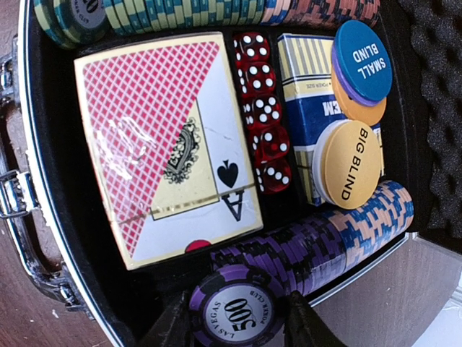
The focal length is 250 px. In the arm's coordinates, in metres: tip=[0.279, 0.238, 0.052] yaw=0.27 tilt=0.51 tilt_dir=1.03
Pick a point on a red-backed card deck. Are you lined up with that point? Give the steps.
Red-backed card deck: pixel (164, 133)
Going straight down, the gripper lands at: (238, 303)
Gap right in the picture ≈ -0.024 m
Gap up in the picture ≈ 0.070 m
Picture right, in the arm's axes = (cos(yaw), sin(yaw)) = (cos(0.27), sin(0.27)) = (0.964, 0.267)
Picture up, in the arm's axes = (-sin(yaw), cos(yaw)) = (-0.267, 0.964)
Move = gap right × picture right + gap up × picture up = -0.024 × (0.964, 0.267) + 0.070 × (-0.267, 0.964) = (-0.042, 0.061) m
Goal = tip + move = (0.279, 0.238) + (-0.042, 0.061) = (0.237, 0.299) m
Length of the move = √((-0.042)² + 0.061²) = 0.074 m
Lined up (within 0.02 m)? 0.074 ≥ 0.02, so no
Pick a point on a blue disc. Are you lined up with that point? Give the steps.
Blue disc: pixel (364, 63)
Going straight down, the gripper lands at: (238, 303)
Gap right in the picture ≈ 0.077 m
Gap up in the picture ≈ 0.112 m
Picture right, in the arm's axes = (cos(yaw), sin(yaw)) = (cos(0.27), sin(0.27)) = (0.964, 0.267)
Picture up, in the arm's axes = (-sin(yaw), cos(yaw)) = (-0.267, 0.964)
Move = gap right × picture right + gap up × picture up = 0.077 × (0.964, 0.267) + 0.112 × (-0.267, 0.964) = (0.044, 0.129) m
Goal = tip + move = (0.279, 0.238) + (0.044, 0.129) = (0.323, 0.367) m
Length of the move = √(0.044² + 0.129²) = 0.136 m
Lined up (within 0.02 m)? 0.136 ≥ 0.02, so no
